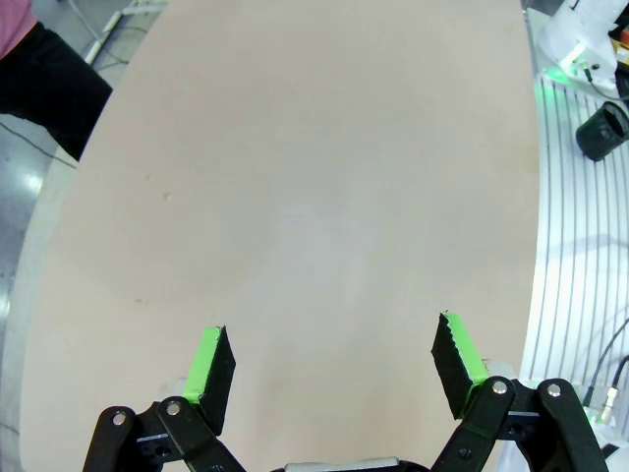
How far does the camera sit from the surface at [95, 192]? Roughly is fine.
It's roughly 41 cm from the lens.

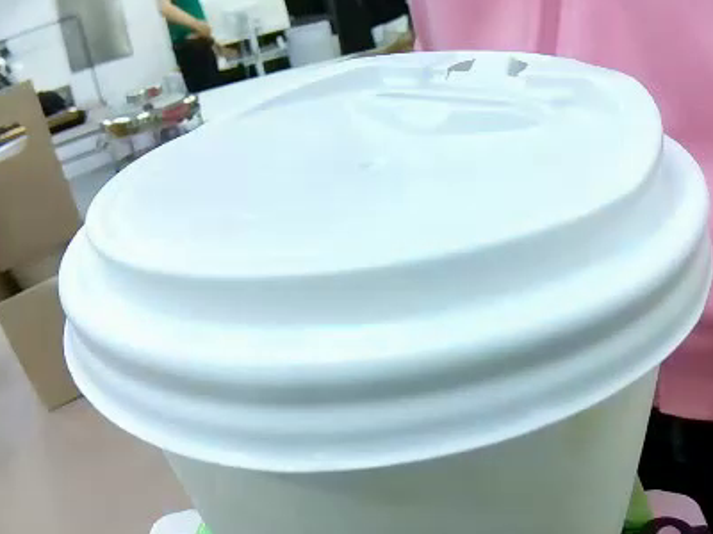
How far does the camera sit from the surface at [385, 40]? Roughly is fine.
It's roughly 430 cm from the lens.

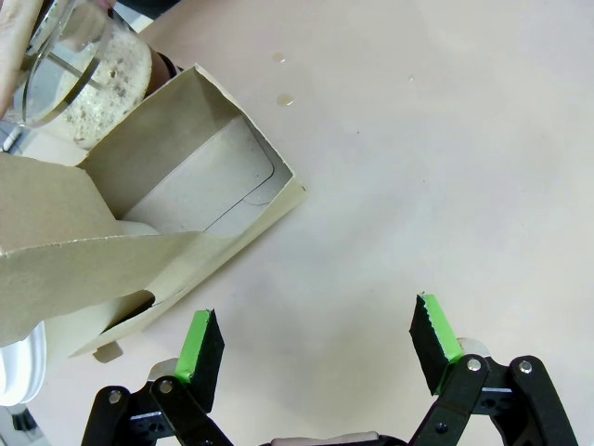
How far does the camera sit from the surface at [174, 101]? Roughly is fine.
It's roughly 18 cm from the lens.

